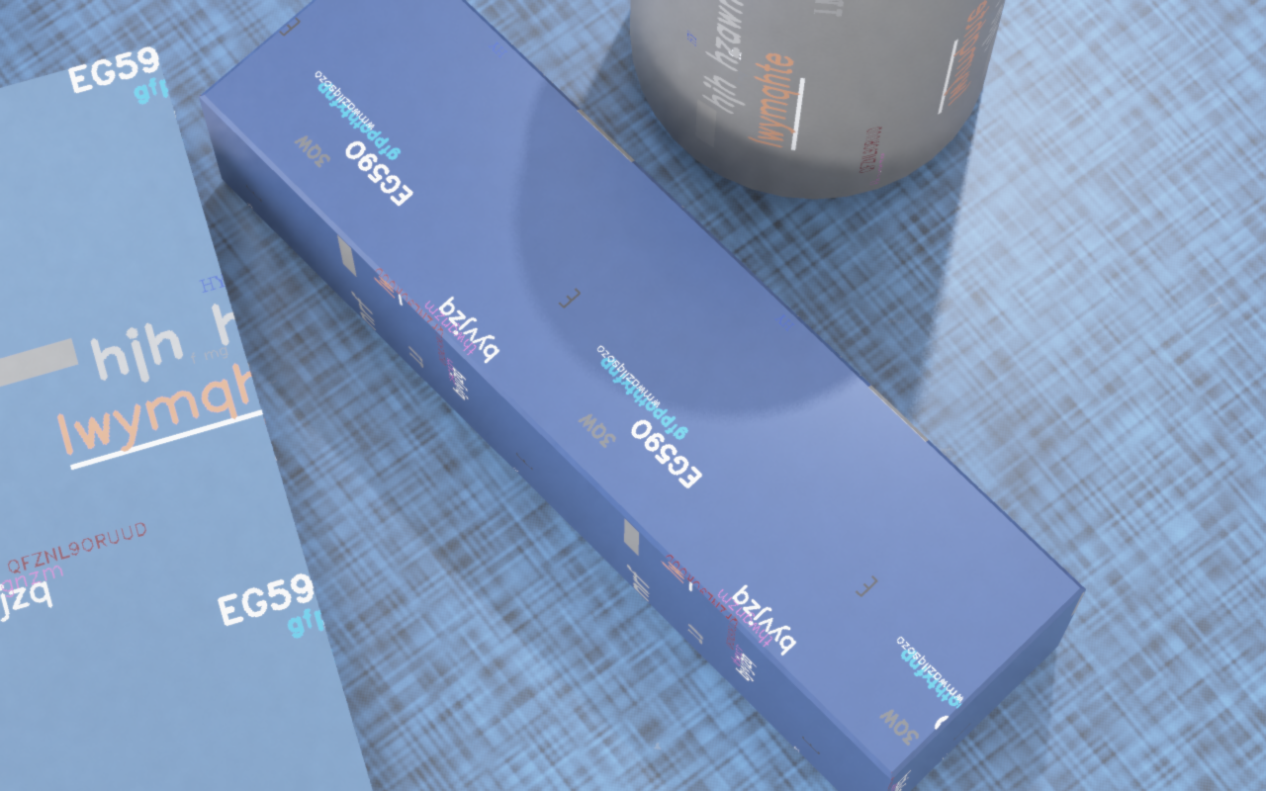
Operator: the depth at the box @ 642,382? Answer in a sentence.
Robot: The depth is 22.3 inches.
Operator: Along the viewing direction, how far away is the spot at pixel 372,468? Tell me briefly.
Robot: 23.7 inches or so.
Operator: Give the depth of the spot at pixel 725,571 relative to the camera. Tell me briefly.
Robot: About 21.9 inches from the camera.
